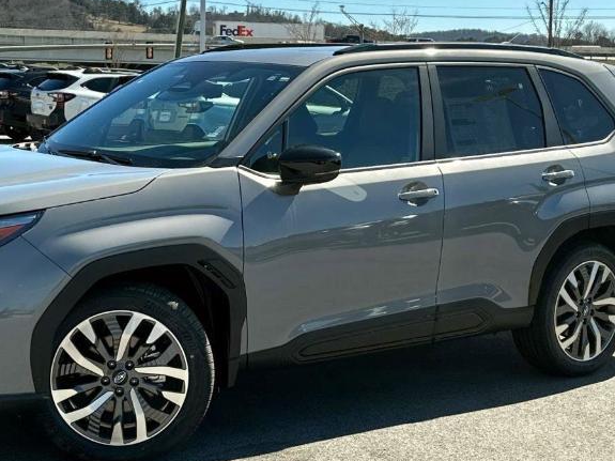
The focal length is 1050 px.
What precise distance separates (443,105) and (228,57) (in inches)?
45.6

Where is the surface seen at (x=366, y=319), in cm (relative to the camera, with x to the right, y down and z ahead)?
(28, 42, 505)

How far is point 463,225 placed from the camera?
17.5ft

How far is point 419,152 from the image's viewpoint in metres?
5.30

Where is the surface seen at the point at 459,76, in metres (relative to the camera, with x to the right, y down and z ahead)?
(0.80, -0.81, 5.59)

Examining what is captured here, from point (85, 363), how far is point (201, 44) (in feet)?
100

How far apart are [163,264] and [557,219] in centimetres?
239

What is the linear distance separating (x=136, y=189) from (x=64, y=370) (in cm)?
80

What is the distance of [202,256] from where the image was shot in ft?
14.6

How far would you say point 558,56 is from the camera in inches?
244

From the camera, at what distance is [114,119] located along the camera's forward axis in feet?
17.7

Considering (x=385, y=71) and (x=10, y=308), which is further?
(x=385, y=71)

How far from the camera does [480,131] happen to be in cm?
561

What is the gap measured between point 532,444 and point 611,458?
353 mm

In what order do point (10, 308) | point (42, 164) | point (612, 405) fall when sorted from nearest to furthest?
point (10, 308) < point (42, 164) < point (612, 405)

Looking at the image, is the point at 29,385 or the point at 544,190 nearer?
the point at 29,385

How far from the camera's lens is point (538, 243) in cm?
569

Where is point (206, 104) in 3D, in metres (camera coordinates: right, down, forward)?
(-0.50, -0.63, 5.19)

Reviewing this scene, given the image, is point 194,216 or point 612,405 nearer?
point 194,216

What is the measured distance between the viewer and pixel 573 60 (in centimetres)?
628

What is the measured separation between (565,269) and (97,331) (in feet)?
9.17

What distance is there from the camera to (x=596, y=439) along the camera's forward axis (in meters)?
5.12

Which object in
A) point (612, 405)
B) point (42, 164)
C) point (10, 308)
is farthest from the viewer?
point (612, 405)
